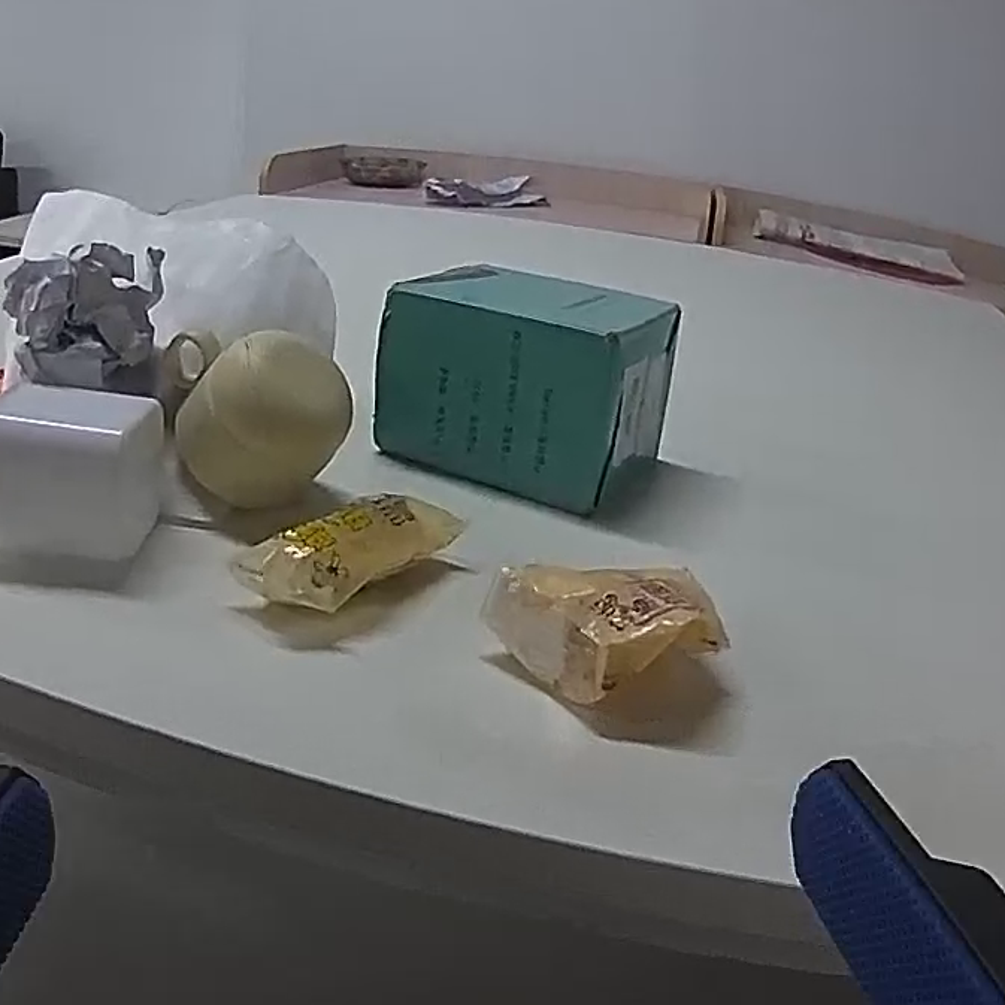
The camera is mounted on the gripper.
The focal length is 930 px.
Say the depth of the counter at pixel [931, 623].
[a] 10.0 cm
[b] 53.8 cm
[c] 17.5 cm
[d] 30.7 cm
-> [d]
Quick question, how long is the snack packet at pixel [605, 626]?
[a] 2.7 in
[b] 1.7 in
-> [a]
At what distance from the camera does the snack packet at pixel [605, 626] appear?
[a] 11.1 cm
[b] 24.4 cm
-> [b]
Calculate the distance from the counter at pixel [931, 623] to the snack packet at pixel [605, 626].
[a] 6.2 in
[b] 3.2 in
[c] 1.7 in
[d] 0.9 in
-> [a]
